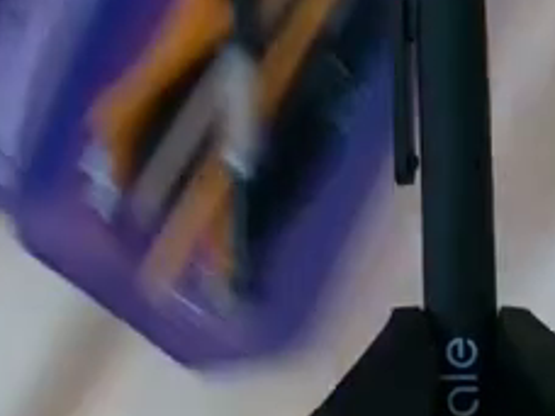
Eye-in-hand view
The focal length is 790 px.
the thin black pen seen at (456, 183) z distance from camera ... 10.4 centimetres
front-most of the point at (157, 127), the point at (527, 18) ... the point at (527, 18)
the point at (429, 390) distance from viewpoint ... 8.0 centimetres
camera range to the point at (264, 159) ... 27.6 centimetres
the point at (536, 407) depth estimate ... 7.4 centimetres
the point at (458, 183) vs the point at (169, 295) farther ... the point at (169, 295)
